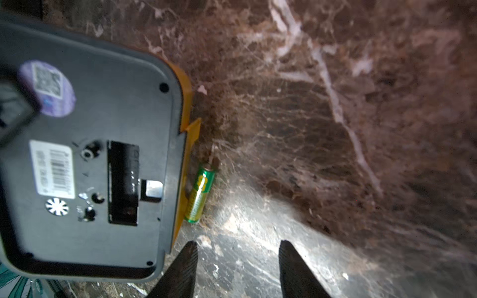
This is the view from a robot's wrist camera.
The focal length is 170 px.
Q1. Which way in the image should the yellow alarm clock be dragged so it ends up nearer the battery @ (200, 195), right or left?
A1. right

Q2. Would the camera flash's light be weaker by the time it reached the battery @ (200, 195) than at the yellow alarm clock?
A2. yes

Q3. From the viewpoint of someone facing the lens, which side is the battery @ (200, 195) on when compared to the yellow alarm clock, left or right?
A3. left

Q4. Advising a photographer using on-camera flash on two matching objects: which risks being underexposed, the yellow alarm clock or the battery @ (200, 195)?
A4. the battery

